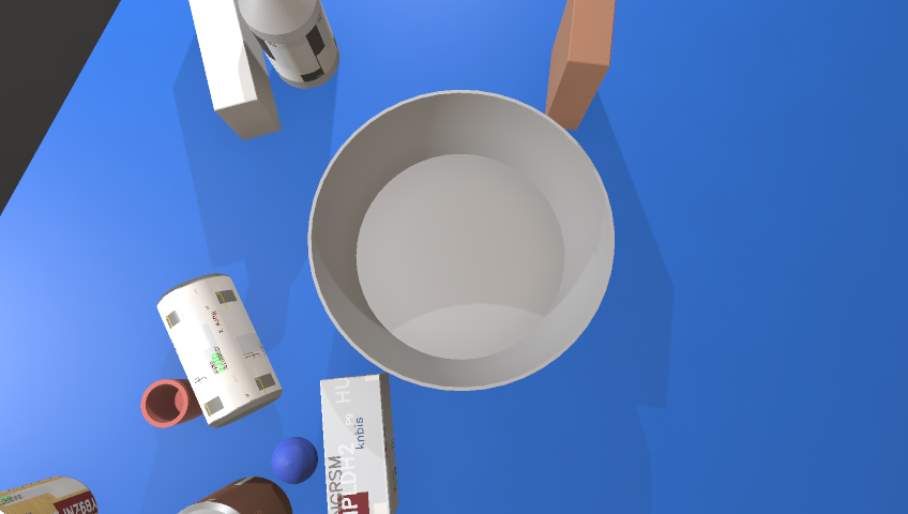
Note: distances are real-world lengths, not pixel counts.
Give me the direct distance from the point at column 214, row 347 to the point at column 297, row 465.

12 cm

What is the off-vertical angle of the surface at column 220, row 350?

73 degrees

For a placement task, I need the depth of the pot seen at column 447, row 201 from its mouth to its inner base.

9 cm

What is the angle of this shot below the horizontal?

81 degrees

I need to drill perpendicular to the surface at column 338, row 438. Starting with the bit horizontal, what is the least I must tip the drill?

90 degrees

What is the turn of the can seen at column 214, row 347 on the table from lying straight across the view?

63 degrees

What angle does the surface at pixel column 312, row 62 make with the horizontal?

90 degrees

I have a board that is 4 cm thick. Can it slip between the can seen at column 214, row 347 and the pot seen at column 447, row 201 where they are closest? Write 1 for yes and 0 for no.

1

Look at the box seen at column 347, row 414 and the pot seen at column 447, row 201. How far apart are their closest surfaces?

1 cm

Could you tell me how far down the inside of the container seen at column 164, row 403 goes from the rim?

5 cm

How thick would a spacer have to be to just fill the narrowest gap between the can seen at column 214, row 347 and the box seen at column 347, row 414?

4 cm

